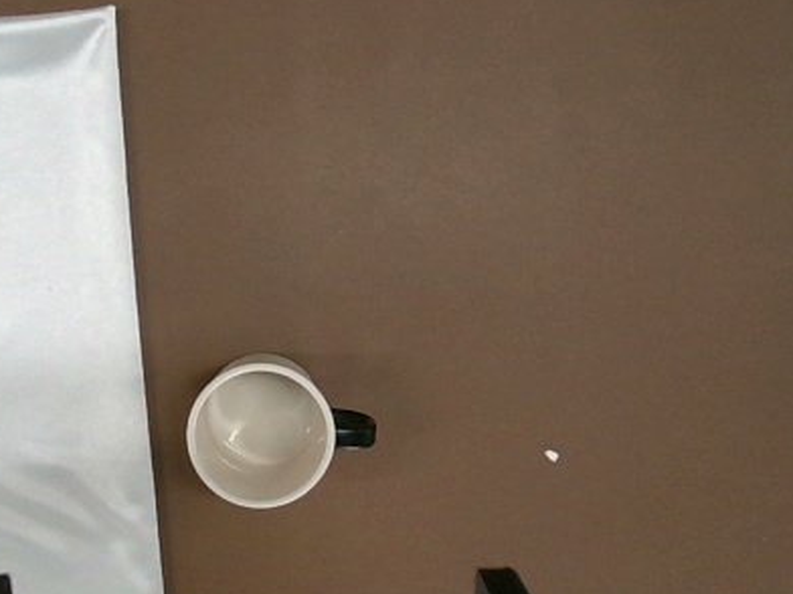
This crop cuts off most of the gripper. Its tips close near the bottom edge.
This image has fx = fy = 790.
fingertips to the mug at (261, 433) along approach axis: 41.9 cm.
